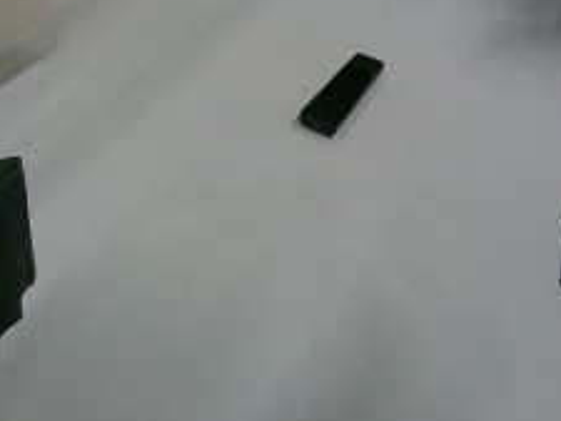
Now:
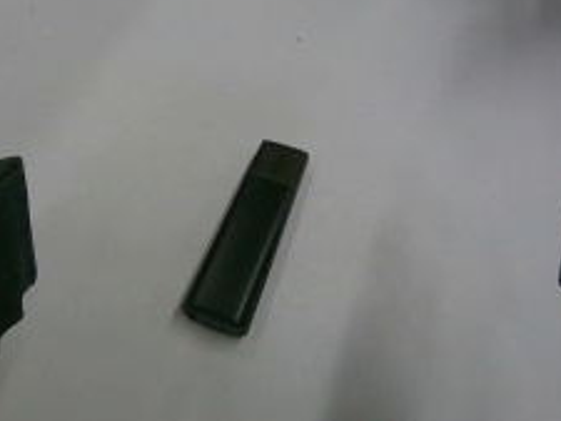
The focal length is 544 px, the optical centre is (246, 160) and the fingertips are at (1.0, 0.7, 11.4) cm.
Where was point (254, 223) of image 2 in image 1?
[345, 86]
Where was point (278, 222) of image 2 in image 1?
[360, 88]
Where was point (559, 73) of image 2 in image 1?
[559, 59]
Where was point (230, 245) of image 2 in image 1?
[329, 93]
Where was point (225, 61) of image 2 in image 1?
[336, 16]
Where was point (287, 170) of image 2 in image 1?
[370, 68]
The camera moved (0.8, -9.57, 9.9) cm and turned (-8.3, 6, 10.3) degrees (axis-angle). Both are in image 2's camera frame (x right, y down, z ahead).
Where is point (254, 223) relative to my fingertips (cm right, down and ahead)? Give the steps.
Same point in image 1: (345, 86)
Lens distortion: small
With the camera's turn undone = (345, 86) rotated by (8.3, -6, -10.3) degrees = (267, -7)
Disparity in y = -7 - 223 = -230 px
Pixels from centre = -7 - 160 = -167 px
Depth = (focal length * move down - pixels from centre * move ahead) / disparity = (544 * (-9.57) - (-167) * 9.9) / (-230) = (-5206.08 - (-1653.3)) / (-230) = -3552.78 / (-230) = 15.4 cm
Right of the camera = (x - centre x) * depth / focal length = (254 - 246) * 15.4 / 544 = 0.2 cm
Down from the camera = (y - centre y) * depth / focal length = (223 - 160) * 15.4 / 544 = 1.8 cm
Offset = (right, down, depth) - fingertips = (0.2, 1.8, 15.4) - (1.0, 0.7, 11.4) = (-0.8, 1.1, 4.0) cm
If I closed now, would that point be between the fingertips? no
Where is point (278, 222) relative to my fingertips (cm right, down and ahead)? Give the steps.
Same point in image 1: (360, 88)
Lens distortion: small
With the camera's turn undone = (360, 88) rotated by (8.3, -6, -10.3) degrees = (283, -7)
Disparity in y = -7 - 222 = -229 px
Pixels from centre = -7 - 160 = -167 px
Depth = (focal length * move down - pixels from centre * move ahead) / disparity = (544 * (-9.57) - (-167) * 9.9) / (-229) = (-5206.08 - (-1653.3)) / (-229) = -3552.78 / (-229) = 15.5 cm
Right of the camera = (x - centre x) * depth / focal length = (278 - 246) * 15.5 / 544 = 0.9 cm
Down from the camera = (y - centre y) * depth / focal length = (222 - 160) * 15.5 / 544 = 1.8 cm
Offset = (right, down, depth) - fingertips = (0.9, 1.8, 15.5) - (1.0, 0.7, 11.4) = (-0.1, 1.1, 4.1) cm
If I closed now, would that point be between the fingertips? no
